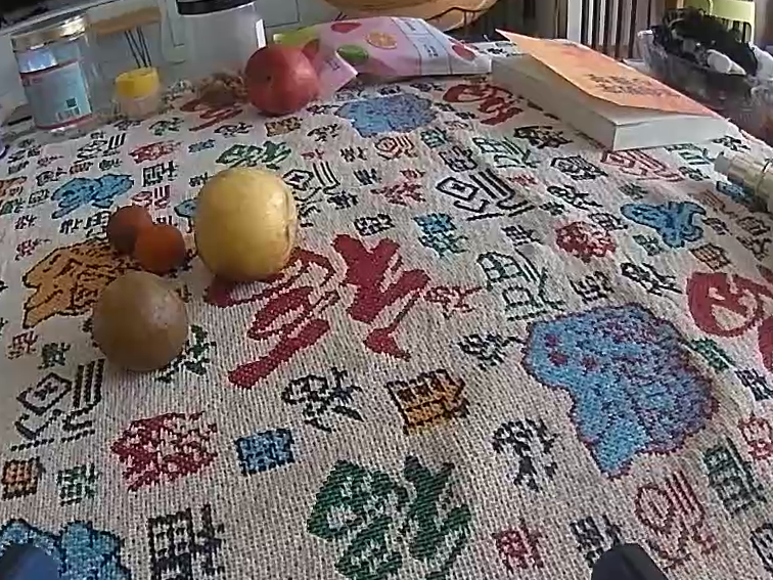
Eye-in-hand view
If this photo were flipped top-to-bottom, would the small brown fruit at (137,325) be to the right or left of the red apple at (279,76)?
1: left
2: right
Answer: 1
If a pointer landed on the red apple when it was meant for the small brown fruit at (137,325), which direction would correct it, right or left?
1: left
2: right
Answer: 1
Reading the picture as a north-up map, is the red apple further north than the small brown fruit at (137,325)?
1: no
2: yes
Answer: 2
